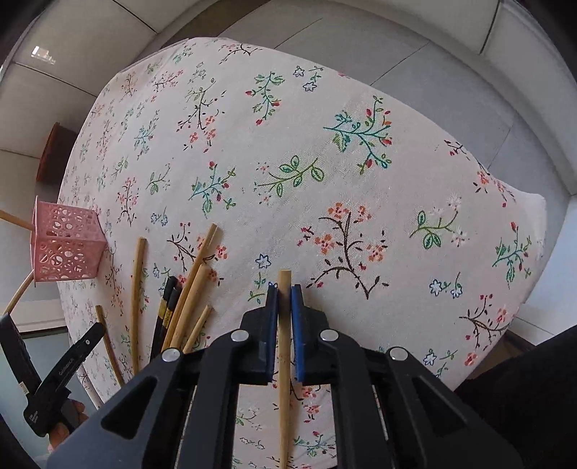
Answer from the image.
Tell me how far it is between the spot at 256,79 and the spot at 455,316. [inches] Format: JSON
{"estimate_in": 8.9}
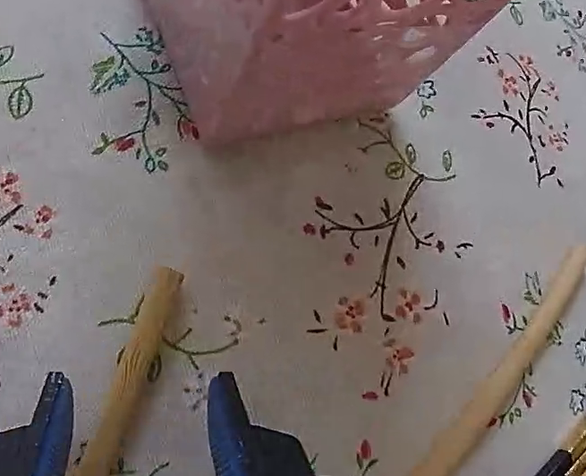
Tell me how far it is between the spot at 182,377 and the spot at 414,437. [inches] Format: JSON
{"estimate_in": 2.8}
